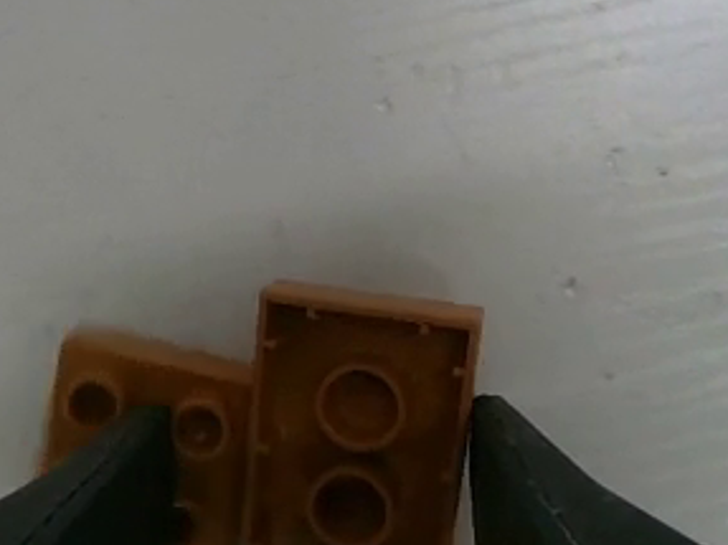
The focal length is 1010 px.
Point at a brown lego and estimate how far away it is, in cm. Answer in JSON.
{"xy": [361, 409], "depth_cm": 14.1}
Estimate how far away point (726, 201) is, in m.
0.15
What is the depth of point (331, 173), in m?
0.15
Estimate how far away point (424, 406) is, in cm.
14.0
